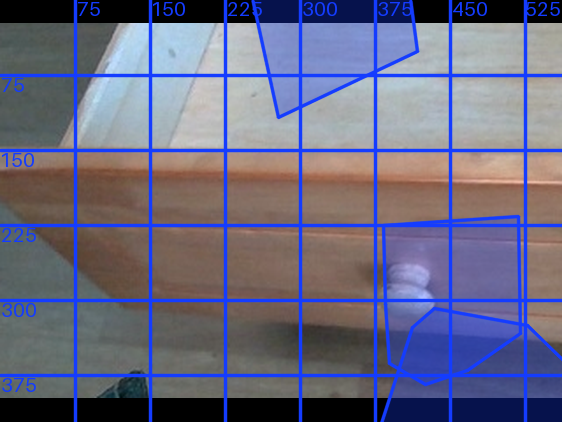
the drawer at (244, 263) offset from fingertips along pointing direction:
21 cm.
